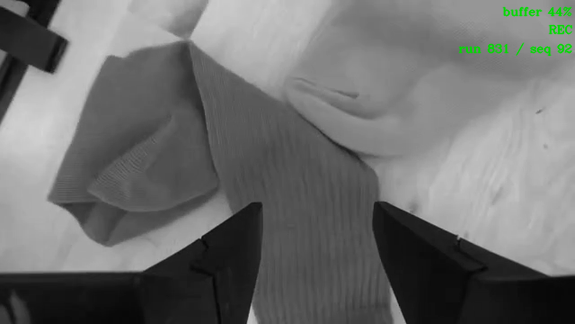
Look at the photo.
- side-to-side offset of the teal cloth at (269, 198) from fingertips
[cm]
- left: 2.1 centimetres
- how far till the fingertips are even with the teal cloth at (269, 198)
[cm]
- 3.9 centimetres
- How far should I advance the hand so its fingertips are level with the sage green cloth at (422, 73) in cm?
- 6.2 centimetres
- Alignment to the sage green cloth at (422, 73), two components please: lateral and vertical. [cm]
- right: 5.9 centimetres, up: 4.7 centimetres
